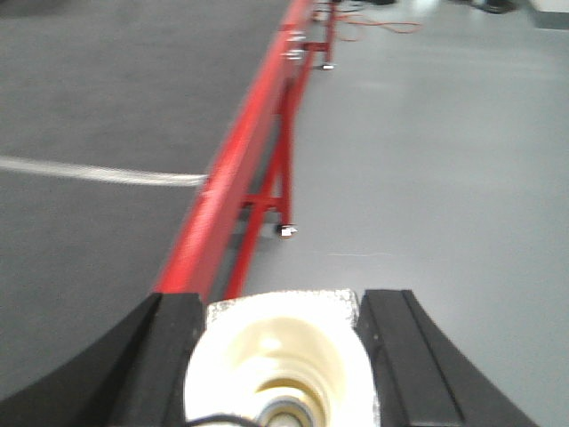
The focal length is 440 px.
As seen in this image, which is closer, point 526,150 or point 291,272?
point 291,272

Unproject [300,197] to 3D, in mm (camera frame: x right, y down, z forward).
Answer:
(108, 18, 1776)

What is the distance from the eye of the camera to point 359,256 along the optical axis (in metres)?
1.555

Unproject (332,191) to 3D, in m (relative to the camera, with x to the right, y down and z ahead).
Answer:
(0.244, -0.008, 1.798)

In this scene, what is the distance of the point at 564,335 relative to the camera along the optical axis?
4.342ft

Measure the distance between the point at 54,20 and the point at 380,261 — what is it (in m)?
1.265

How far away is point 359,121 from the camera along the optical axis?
2163mm

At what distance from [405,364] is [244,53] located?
995 mm

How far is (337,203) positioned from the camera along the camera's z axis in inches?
68.87

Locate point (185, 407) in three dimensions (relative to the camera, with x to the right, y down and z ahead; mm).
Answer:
(-20, 48, 99)

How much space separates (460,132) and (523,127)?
0.308m

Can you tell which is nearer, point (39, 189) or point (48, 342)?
point (48, 342)

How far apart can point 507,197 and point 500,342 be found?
2.170 feet

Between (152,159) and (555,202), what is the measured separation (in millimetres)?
1640

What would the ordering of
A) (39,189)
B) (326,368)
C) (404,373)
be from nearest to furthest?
(404,373) < (326,368) < (39,189)

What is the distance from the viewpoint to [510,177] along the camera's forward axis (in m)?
1.842

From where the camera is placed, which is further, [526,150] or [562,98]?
[562,98]

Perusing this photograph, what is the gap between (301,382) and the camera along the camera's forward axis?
0.124 m

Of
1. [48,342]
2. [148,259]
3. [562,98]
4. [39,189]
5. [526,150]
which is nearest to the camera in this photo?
[48,342]

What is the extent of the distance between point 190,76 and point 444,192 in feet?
4.001

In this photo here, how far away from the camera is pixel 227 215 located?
609 millimetres

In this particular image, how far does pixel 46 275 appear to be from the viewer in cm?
56.8

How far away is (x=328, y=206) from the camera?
173.8 cm
